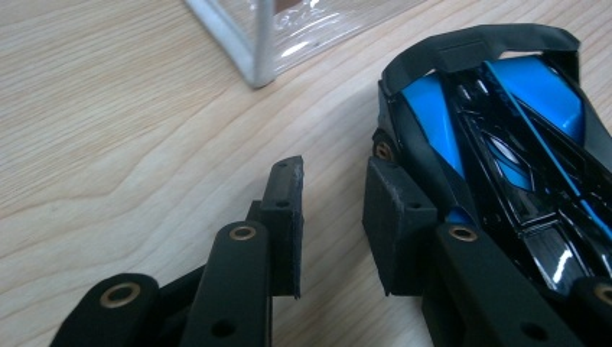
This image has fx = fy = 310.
Operator: From this vantage point, how far off is the spot at pixel (556, 242)? [inches] Answer in a sentence.
Robot: It's roughly 2.9 inches from the lens.
Operator: Quick one: depth of the car at (498, 123)? [inches] Tell me briefly. Don't guess: give 'unknown' if it isn't shown.
Robot: About 3.3 inches.
